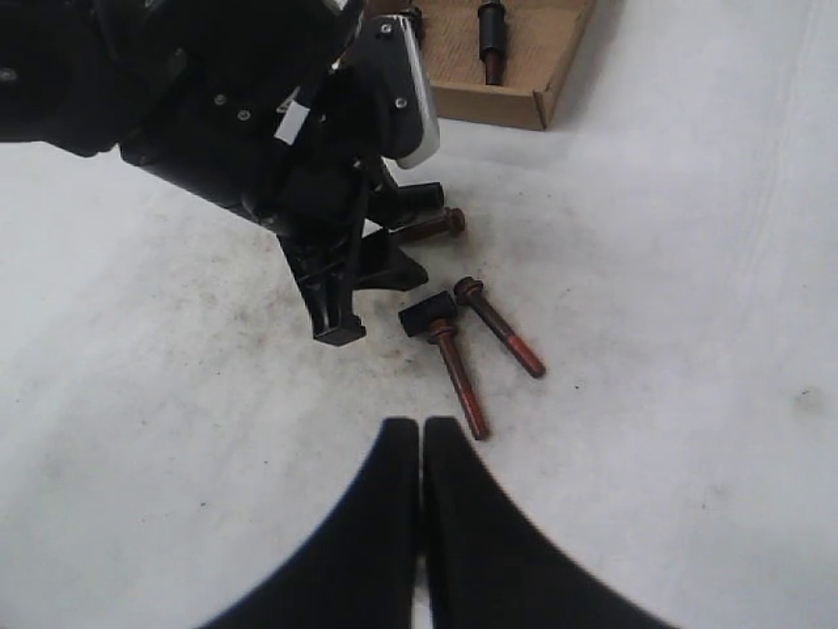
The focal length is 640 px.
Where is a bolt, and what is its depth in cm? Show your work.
Pixel: (469, 288)
Edge pixels: (459, 282), (545, 368)
Span in the image = sqrt((545 - 459)^2 + (368 - 282)^2) = 122 px
True span: about 7.3 cm
Distance from the camera = focal length * true span / span in the image = 640 * 7.3 / 122 = 38.3 cm
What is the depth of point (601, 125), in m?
0.420
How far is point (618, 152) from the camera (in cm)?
40.8
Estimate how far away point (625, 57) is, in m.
0.435
